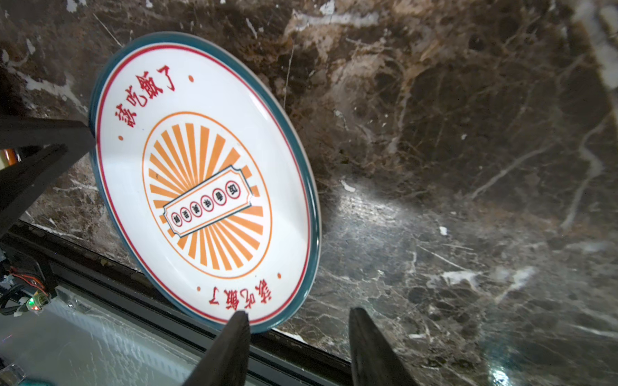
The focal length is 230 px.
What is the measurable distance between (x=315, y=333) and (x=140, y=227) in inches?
6.48

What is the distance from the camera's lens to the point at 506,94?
4.13 inches

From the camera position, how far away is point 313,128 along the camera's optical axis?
134 millimetres

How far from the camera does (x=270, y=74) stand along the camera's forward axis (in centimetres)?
12.9

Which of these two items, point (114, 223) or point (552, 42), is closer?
point (552, 42)

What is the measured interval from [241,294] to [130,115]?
136 millimetres

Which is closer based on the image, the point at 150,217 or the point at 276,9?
the point at 276,9

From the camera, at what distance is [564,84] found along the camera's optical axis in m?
0.099

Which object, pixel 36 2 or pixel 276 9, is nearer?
pixel 276 9

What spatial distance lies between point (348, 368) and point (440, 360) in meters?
0.075

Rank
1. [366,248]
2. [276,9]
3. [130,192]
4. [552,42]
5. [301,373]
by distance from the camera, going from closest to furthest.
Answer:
1. [552,42]
2. [276,9]
3. [366,248]
4. [130,192]
5. [301,373]

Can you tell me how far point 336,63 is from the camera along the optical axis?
11.8 centimetres

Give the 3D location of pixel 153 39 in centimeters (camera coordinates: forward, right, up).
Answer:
(11.7, -8.2, 7.6)

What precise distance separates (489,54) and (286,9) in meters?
0.095

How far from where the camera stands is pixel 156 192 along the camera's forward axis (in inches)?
6.61

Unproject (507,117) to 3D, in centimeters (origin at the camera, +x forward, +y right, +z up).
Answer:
(10.8, 8.9, 3.2)

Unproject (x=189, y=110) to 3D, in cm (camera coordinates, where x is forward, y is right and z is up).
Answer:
(13.2, -7.0, 4.5)

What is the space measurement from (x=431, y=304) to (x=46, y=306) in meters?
0.523

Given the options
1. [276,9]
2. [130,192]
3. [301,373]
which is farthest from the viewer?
[301,373]

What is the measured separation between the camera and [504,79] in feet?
0.338

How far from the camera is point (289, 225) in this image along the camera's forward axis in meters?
0.130

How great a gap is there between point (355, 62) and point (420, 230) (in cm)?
9.4

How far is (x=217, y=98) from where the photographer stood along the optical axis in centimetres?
12.0
